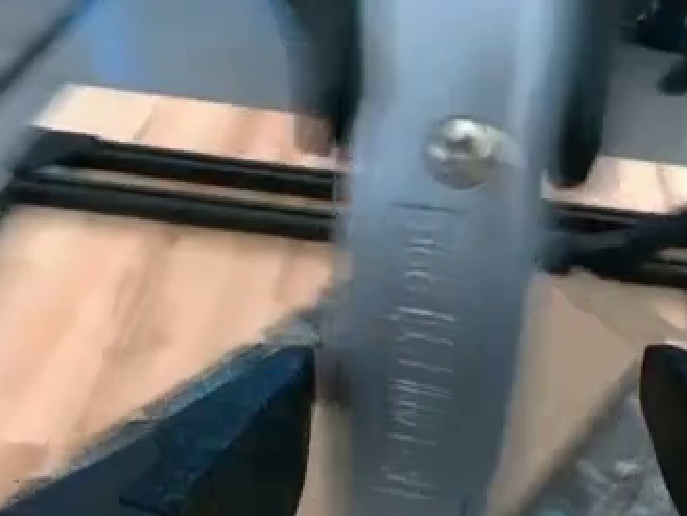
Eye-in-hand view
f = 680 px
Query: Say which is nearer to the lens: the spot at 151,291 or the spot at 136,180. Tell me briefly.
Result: That's the spot at 151,291.
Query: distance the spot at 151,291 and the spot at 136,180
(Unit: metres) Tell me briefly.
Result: Close to 0.130 m.
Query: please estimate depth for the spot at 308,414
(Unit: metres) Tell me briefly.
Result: Approximately 0.102 m.
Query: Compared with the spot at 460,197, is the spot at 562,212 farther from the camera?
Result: Yes
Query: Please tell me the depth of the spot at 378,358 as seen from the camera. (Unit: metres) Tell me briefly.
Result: The spot at 378,358 sits about 0.093 m away.
